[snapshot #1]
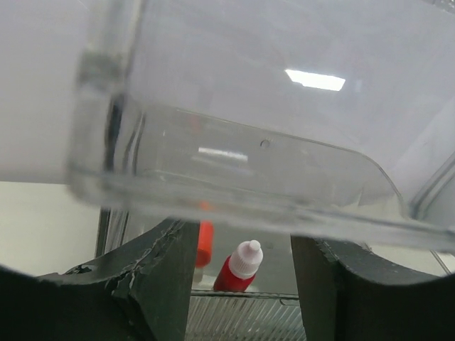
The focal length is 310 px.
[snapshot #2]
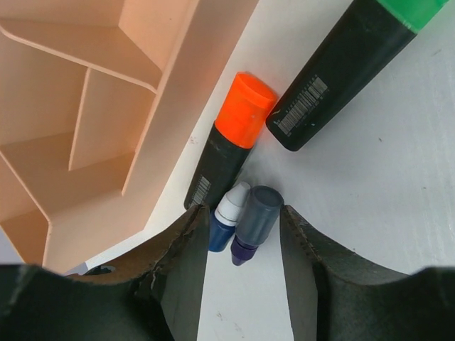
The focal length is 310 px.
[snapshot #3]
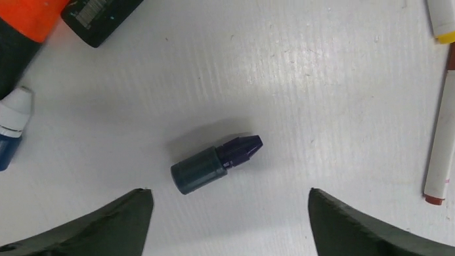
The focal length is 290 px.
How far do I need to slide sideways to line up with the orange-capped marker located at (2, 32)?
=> 11.4 cm left
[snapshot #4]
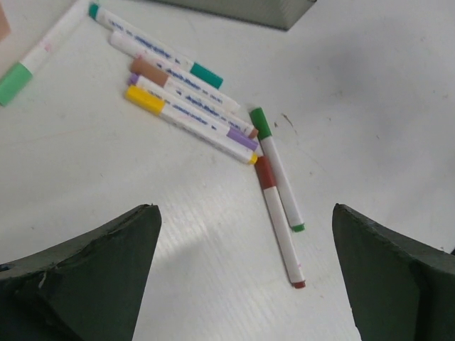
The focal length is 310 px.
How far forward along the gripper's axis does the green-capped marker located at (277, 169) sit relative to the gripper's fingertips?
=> 10.6 cm
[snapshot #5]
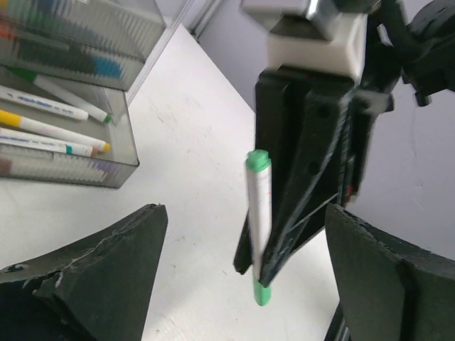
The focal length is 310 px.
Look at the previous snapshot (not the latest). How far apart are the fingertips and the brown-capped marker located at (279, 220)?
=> 13.7 cm
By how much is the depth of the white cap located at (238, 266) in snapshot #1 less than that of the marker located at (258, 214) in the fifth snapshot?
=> 5.2 cm
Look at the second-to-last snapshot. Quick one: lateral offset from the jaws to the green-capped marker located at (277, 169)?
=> 2.9 cm right
